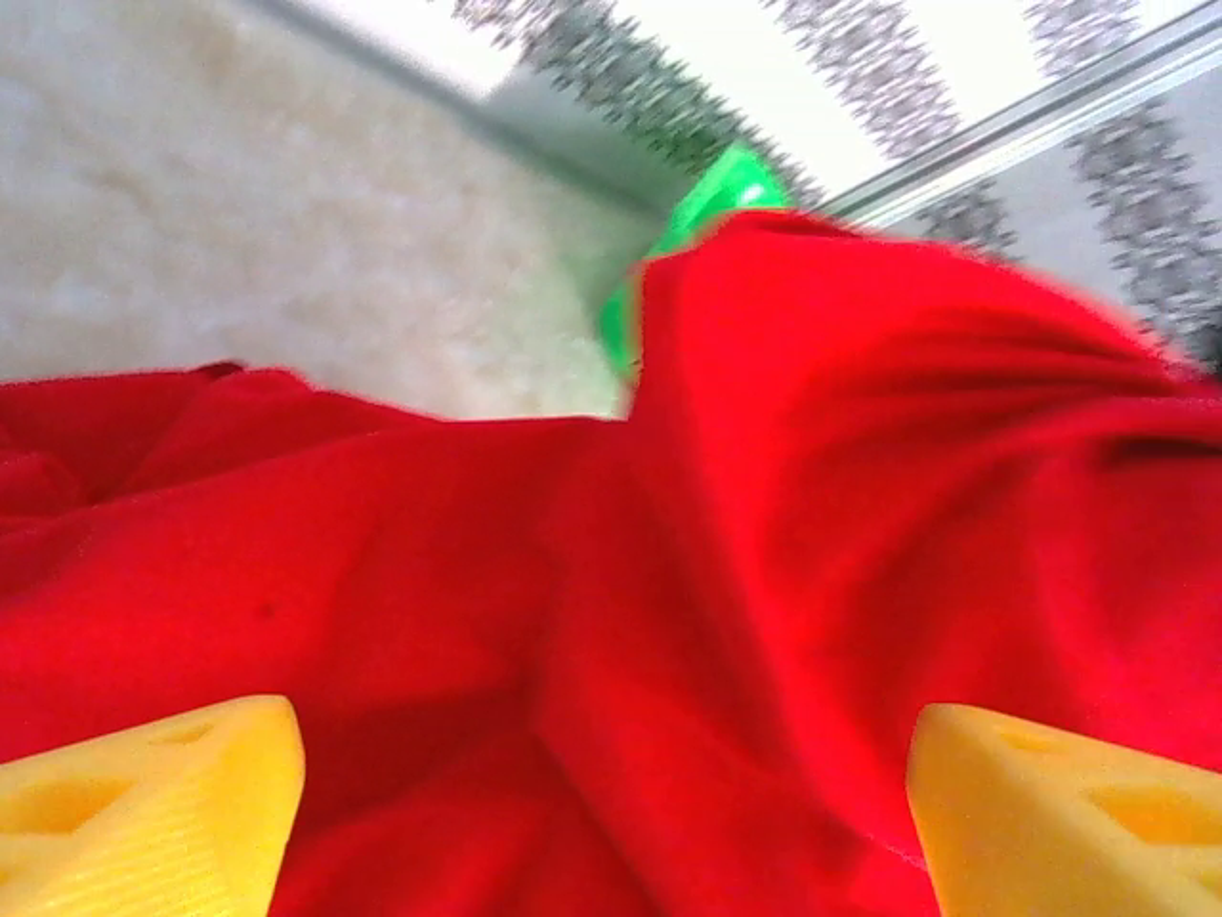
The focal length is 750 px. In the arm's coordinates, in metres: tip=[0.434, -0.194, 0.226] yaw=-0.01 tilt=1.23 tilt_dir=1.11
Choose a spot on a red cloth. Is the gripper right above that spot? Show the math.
Red cloth: pixel (739, 593)
Going straight down, the gripper lands at: (7, 835)
Offset right in the picture: about 0.022 m
Offset up in the picture: about 0.024 m
Picture right, in the arm's axes = (cos(yaw), sin(yaw)) = (cos(-0.01), sin(-0.01)) = (1.000, -0.010)
Picture up, in the arm's axes = (-sin(yaw), cos(yaw)) = (0.010, 1.000)
Move = offset right * picture right + offset up * picture up = 0.022 * (1.000, -0.010) + 0.024 * (0.010, 1.000) = (0.022, 0.024) m
Target = tip + move = (0.434, -0.194) + (0.022, 0.024) = (0.456, -0.170) m
Length of the move = sqrt(0.022^2 + 0.024^2) = 0.033 m
Lined up (within 0.02 m)? 0.033 >= 0.02, so no
